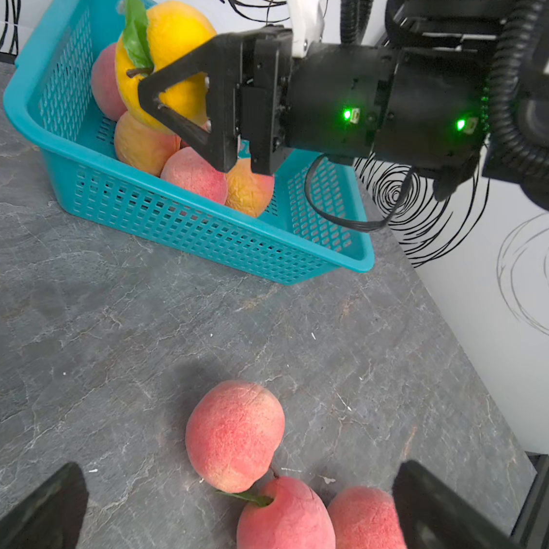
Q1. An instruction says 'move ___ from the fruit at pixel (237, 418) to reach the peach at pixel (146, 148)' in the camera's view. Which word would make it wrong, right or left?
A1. Right

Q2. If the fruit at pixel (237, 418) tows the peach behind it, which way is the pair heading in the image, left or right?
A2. Right

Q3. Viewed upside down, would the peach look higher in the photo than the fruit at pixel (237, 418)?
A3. No

